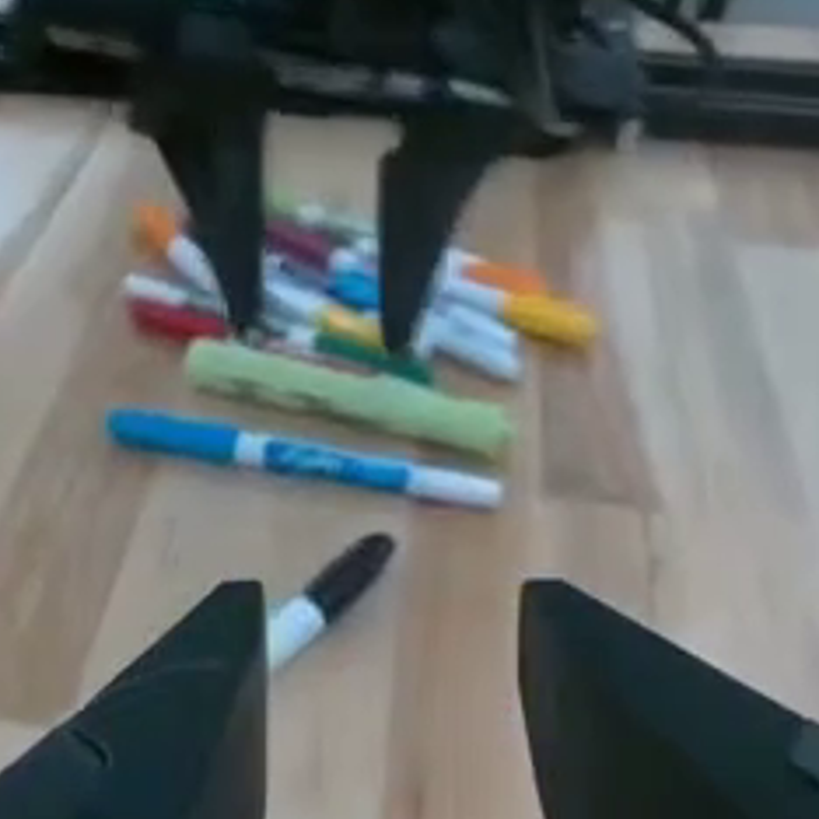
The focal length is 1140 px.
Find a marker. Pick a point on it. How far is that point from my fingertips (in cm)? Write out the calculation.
Where the fingertips would meet: at (393, 615), depth ≈ 10.9 cm
Marker: at (159, 432), depth ≈ 39.2 cm
Forward = object depth - fingertip depth = 39.2 - 10.9 = 28.3 cm
Right of the fingertips ≈ -5.3 cm
Down from the fingertips ≈ -1.5 cm
Total distance = √(forward² + right² + down²) = √(28.3² + (-5.3)² + (-1.5)²) = 28.8 cm
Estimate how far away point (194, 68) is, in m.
0.301
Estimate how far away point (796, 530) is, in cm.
37.0
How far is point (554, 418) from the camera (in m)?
0.413
